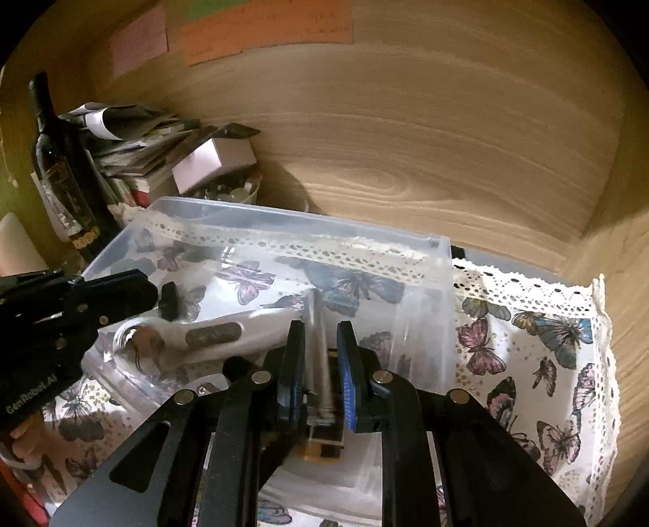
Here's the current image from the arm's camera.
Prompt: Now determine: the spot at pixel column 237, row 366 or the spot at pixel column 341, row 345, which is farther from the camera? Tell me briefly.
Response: The spot at pixel column 237, row 366, by depth.

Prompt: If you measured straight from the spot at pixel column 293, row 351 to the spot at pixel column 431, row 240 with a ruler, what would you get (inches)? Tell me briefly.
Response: 4.4 inches or so.

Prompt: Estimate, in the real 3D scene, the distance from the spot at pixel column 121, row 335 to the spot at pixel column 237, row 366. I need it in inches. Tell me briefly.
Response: The distance is about 3.7 inches.

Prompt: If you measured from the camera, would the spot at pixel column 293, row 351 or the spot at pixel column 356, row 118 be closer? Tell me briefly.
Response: That would be the spot at pixel column 293, row 351.

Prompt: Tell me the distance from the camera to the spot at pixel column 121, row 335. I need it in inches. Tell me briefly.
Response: Its depth is about 5.4 inches.

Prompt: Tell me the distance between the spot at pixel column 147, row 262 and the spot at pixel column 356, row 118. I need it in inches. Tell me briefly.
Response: About 10.7 inches apart.

